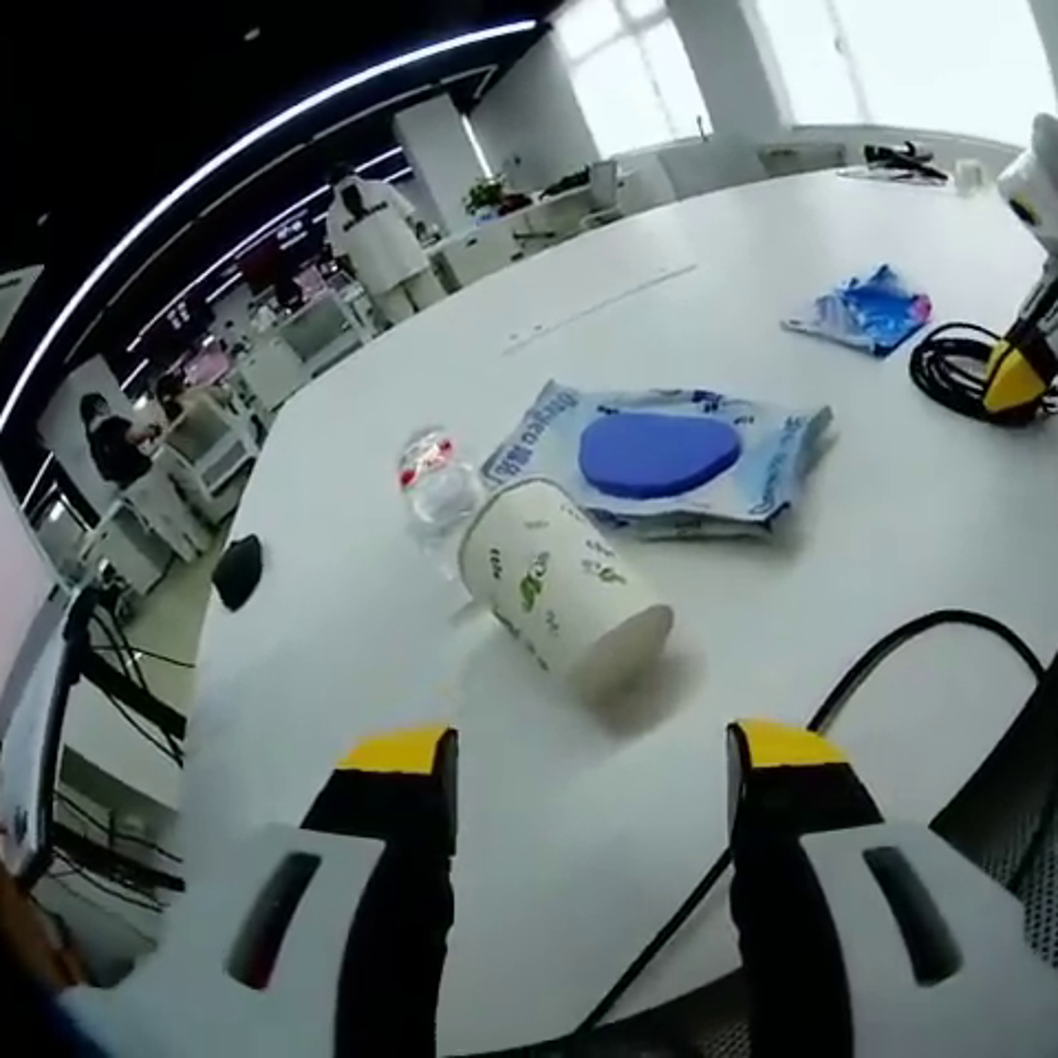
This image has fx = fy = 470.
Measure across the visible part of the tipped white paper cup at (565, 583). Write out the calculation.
Real size ≈ 5.4 cm
Endpoints: (513, 635), (608, 543)
Size in pixels = √((608 - 513)² + (635 - 543)²) = 132 px
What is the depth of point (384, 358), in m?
0.774
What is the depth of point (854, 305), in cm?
33.7
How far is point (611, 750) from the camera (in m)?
0.180
